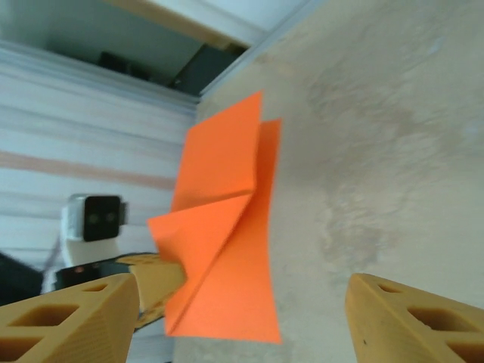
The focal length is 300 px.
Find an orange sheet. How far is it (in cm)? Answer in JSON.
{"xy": [214, 230], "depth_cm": 21.9}
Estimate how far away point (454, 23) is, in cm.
27.8
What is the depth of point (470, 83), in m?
0.26
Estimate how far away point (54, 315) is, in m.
0.07
